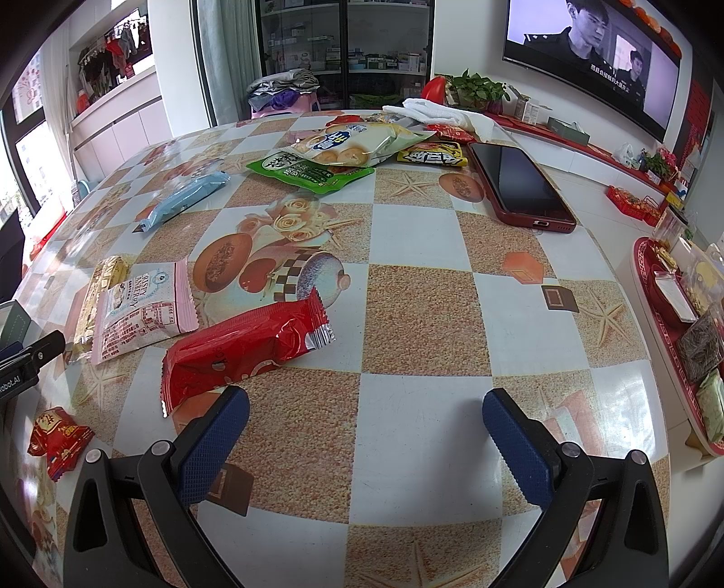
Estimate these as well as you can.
(1) Estimate how far from the lens the blue pack at (185, 199) is. (in cm)
Solution: Estimated at 19.8 cm.
(2) How far away does the red case at (520, 185) sit from the point where this was shot in cm?
Solution: It's about 20.0 cm away.
(3) For the log: distance between the blue pack at (185, 199) and the red case at (520, 185) in cm?
Solution: approx 29.6 cm
(4) Range to the spot at pixel (514, 308) in cm?
Solution: Maybe 13.8 cm.
(5) the white cloth at (444, 113) vs the pink-white pack at (140, 311), which is further away
Solution: The white cloth, I'd say.
(6) How far into the scene is the spot at pixel (388, 422), counting from the camera in cm?
Solution: 10.5 cm.
(7) I need the actual distance from the pink-white pack at (140, 311) to the white cloth at (444, 113), not the on-screen one. (in cm)
Solution: 37.7 cm
(8) Distance from camera: which is greater, the spot at pixel (252, 504) or the spot at pixel (387, 220)?
Solution: The spot at pixel (387, 220).
